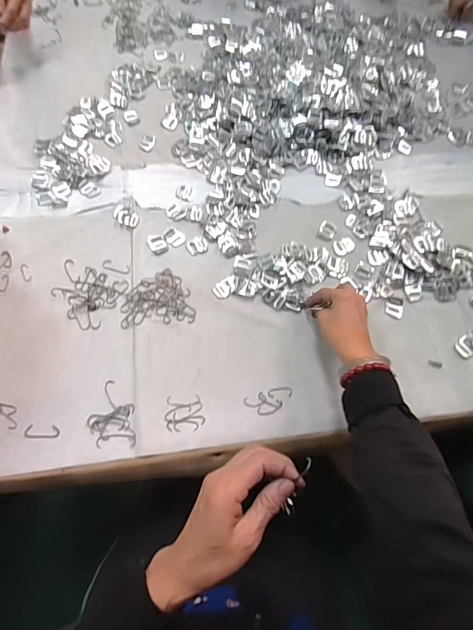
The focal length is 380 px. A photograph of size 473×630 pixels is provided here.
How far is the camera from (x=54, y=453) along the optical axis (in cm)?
46.6

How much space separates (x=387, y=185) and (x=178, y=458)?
23.26 inches

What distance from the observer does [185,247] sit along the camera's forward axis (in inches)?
24.17

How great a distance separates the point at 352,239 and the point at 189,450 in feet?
1.392

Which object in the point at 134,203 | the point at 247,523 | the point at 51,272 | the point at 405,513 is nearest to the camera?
the point at 247,523

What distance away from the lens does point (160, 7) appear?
2.989 feet

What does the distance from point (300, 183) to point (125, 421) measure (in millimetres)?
501

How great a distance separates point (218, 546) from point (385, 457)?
0.614 ft

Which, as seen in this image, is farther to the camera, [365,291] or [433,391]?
[365,291]

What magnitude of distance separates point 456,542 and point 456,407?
0.855ft

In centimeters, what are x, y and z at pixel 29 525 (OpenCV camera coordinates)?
(-64.5, 65.5, 117.2)

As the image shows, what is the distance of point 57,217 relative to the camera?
61.8cm

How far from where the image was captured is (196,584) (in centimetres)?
29.2

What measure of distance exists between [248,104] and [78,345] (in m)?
0.540

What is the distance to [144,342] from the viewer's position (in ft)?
1.764

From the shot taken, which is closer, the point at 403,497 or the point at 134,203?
the point at 403,497

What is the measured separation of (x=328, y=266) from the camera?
611 mm

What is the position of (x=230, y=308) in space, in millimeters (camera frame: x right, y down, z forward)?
(-10, -11, 570)

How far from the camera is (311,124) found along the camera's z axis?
2.325ft

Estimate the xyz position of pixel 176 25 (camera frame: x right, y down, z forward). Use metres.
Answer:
(-0.145, -0.696, 0.885)

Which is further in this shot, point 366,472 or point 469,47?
point 469,47

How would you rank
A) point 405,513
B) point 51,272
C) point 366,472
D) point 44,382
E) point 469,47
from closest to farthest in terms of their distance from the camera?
point 405,513 → point 366,472 → point 44,382 → point 51,272 → point 469,47

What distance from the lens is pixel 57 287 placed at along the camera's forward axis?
0.563 metres
